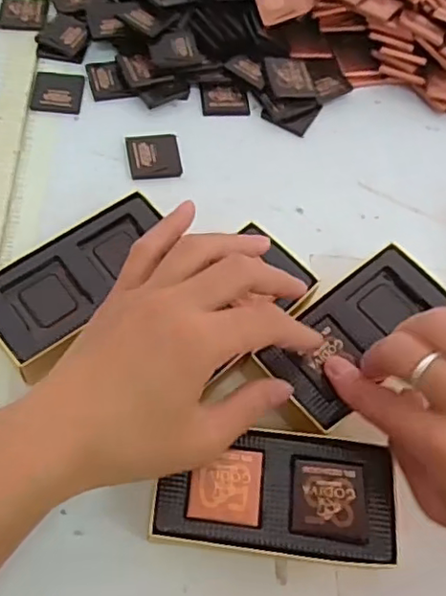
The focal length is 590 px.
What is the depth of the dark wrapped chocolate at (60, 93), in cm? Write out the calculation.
Opposite edges: (31, 91), (82, 95)
Actual span ≈ 3.5 cm
Span in pixels = √((82 − 31)² + (95 − 91)²) = 51 px
Distance from the camera = focal length × actual span / span in pixels = 590 × 3.5 / 51 = 40.5 cm
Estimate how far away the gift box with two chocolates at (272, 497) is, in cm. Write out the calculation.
Opposite edges: (158, 480), (396, 512)
Actual span ≈ 11.7 cm
Span in pixels = √((396 − 158)² + (512 − 480)²) = 240 px
Distance from the camera = focal length × actual span / span in pixels = 590 × 11.7 / 240 = 28.8 cm
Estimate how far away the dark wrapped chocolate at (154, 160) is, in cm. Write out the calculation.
Opposite edges: (127, 156), (180, 156)
Actual span ≈ 3.5 cm
Span in pixels = 180 − 127 = 53 px
Distance from the camera = focal length × actual span / span in pixels = 590 × 3.5 / 53 = 39.0 cm
